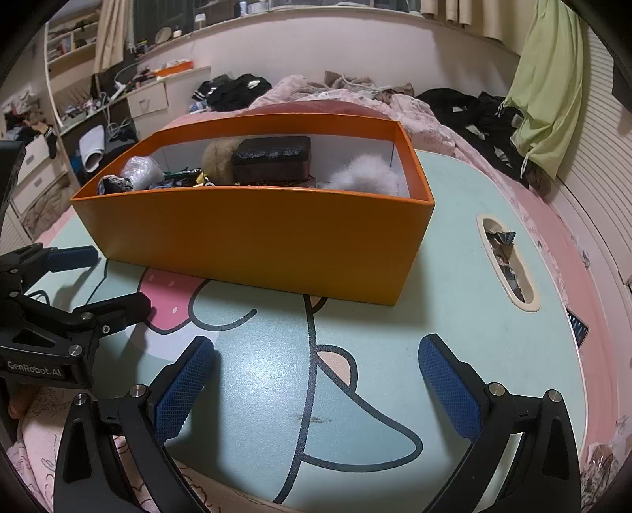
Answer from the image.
the spot at pixel (224, 325) vs the spot at pixel (305, 177) closest: spot at pixel (224, 325)
depth reading for the orange box at (253, 237) (centimeters): 11
Distance (the spot at pixel (301, 133), the orange box at (253, 237)) (centimeters): 13
